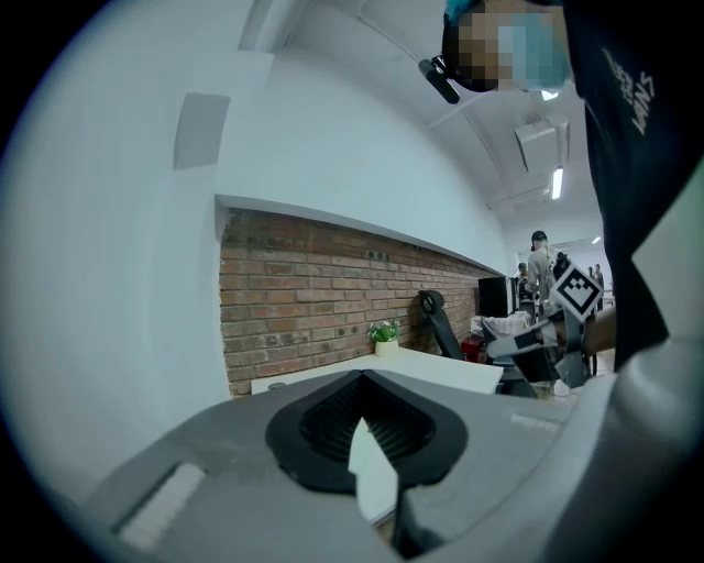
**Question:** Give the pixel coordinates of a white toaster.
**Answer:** no white toaster in view

